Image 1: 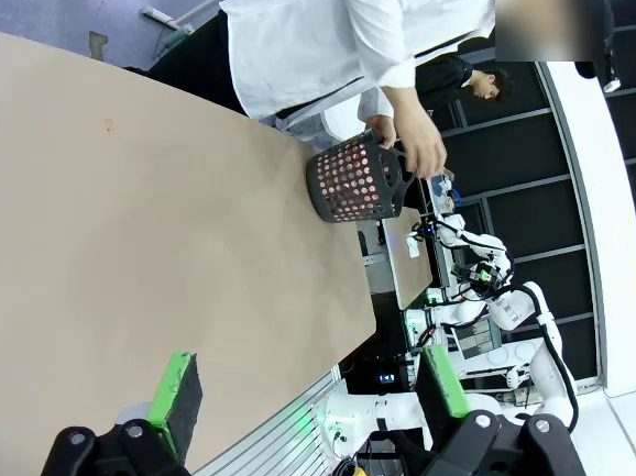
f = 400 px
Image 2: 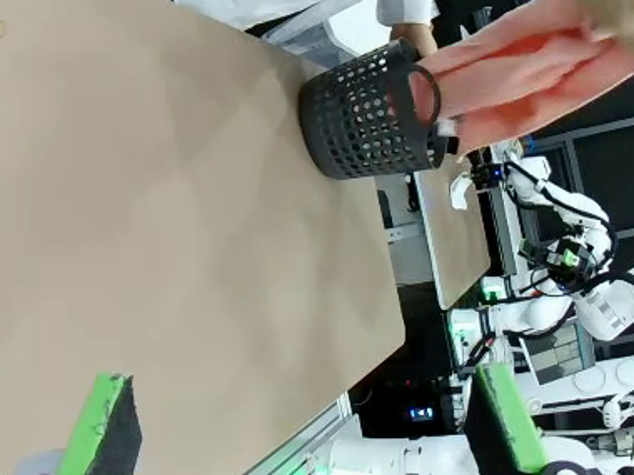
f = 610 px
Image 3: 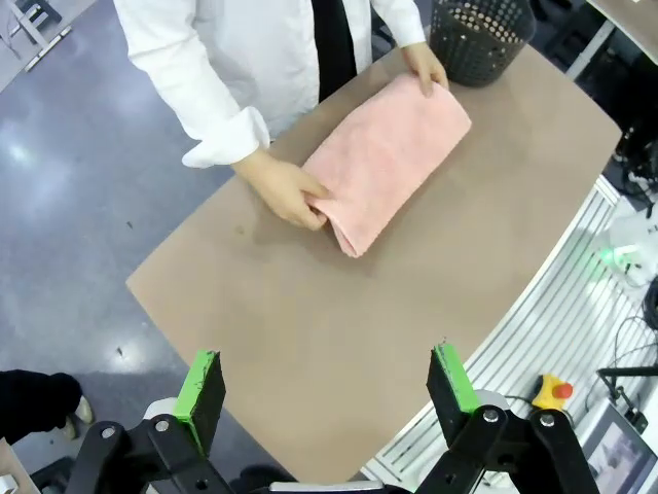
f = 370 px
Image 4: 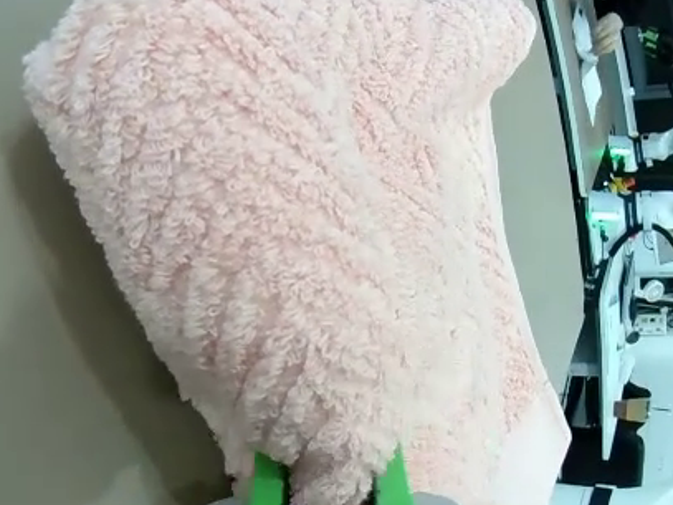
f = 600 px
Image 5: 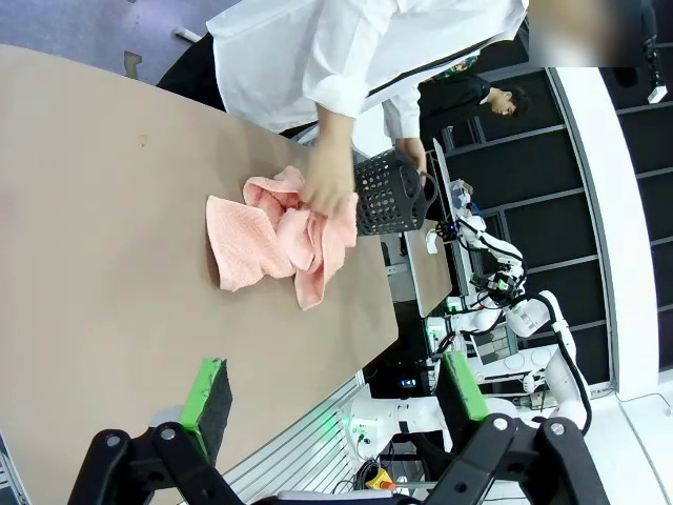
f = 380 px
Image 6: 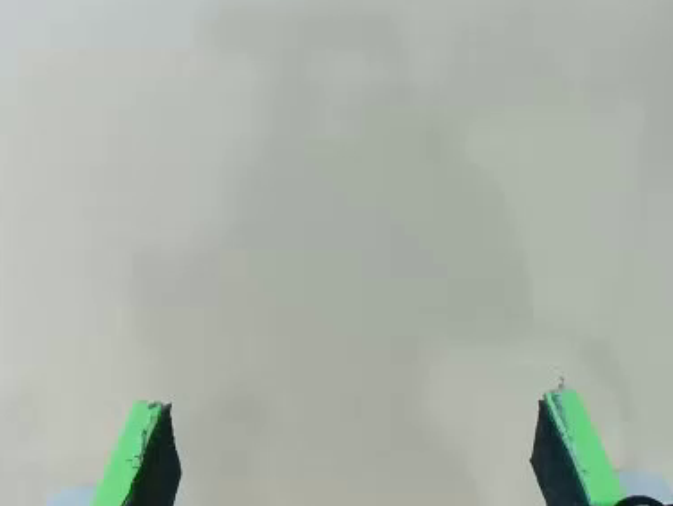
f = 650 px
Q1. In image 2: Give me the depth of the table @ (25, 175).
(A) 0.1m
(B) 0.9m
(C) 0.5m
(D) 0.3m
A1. C

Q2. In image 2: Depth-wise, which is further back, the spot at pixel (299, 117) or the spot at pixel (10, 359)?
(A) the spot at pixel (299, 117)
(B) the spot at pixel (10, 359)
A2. A

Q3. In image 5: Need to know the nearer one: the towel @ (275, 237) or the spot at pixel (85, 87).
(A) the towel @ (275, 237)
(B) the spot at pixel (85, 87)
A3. B

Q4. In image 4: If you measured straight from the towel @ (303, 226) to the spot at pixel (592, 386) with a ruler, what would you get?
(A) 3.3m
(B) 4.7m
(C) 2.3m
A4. C

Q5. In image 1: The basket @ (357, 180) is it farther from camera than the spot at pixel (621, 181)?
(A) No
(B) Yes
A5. A

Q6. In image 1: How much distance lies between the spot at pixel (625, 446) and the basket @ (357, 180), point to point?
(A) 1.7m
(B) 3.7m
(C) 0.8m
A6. B

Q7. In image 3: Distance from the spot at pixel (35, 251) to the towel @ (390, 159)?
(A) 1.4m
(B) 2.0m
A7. B

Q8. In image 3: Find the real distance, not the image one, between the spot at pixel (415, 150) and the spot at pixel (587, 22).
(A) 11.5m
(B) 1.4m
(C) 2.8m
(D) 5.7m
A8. C

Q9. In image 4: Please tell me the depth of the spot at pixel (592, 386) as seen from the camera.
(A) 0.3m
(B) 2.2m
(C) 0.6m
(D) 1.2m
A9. B

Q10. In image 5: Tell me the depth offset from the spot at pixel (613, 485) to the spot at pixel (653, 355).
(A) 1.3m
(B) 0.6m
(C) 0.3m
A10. A

